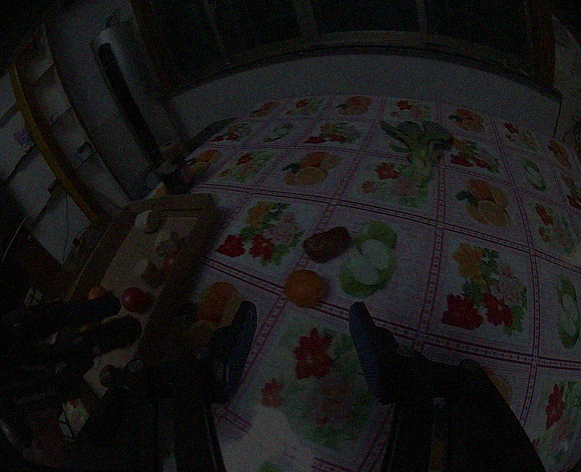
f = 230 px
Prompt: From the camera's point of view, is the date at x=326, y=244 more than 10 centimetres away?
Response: yes

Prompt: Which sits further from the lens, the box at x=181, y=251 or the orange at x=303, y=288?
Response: box

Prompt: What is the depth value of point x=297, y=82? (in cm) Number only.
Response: 116

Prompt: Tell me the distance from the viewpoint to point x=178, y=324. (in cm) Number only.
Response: 21

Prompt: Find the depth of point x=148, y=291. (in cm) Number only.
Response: 25

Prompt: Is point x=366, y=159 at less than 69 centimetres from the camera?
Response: yes

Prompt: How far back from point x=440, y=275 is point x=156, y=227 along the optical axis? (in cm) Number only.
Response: 14

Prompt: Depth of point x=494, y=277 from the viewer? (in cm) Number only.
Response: 16

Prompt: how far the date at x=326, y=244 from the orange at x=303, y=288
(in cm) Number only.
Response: 5

